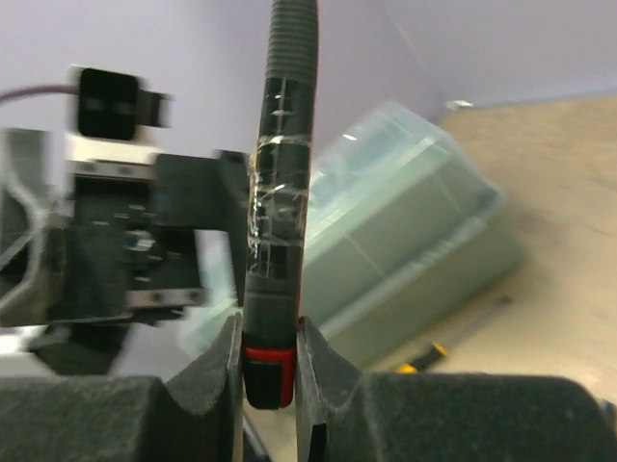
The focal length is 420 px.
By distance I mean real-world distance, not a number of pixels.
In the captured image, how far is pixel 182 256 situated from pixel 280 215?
5.44 inches

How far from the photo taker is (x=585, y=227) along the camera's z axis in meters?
0.510

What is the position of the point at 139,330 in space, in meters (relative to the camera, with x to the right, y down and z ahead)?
(-0.307, 0.180, 0.732)

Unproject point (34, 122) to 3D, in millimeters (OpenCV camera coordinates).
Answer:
(-417, -165, 604)

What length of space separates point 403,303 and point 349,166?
0.176 metres

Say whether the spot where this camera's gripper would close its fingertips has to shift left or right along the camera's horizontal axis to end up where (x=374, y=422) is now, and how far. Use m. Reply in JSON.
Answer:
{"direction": "right", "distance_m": 0.018}

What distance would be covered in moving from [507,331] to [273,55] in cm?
45.2

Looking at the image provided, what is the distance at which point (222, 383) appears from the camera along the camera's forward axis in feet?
0.250

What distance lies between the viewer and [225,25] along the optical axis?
702 millimetres

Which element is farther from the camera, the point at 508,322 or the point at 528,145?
the point at 528,145

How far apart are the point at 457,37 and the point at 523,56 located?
0.121 meters

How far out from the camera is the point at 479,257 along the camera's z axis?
494 millimetres

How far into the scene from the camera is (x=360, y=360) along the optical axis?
0.556m

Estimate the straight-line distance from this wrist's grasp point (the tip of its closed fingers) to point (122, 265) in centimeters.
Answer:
11.1

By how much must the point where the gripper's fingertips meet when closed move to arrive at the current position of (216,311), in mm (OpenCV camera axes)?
(-99, 69, 353)

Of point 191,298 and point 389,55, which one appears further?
point 389,55

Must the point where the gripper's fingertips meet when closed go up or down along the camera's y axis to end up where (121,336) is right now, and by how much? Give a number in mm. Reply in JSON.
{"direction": "down", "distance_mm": 53}

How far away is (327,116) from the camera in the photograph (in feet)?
2.696

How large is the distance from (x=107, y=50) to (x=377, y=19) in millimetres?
508

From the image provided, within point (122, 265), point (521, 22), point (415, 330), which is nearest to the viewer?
point (122, 265)

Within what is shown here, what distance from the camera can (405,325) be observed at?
1.758 feet

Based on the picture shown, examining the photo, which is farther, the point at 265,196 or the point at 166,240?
the point at 166,240

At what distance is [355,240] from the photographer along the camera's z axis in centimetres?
47.0

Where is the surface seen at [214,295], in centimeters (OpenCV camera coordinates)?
(-11.7, 8.1, 51.1)

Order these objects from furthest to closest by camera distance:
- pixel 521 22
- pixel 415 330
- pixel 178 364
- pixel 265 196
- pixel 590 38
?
pixel 178 364
pixel 521 22
pixel 590 38
pixel 415 330
pixel 265 196

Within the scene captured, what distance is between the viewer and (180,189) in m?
0.250

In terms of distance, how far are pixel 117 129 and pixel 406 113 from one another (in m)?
0.368
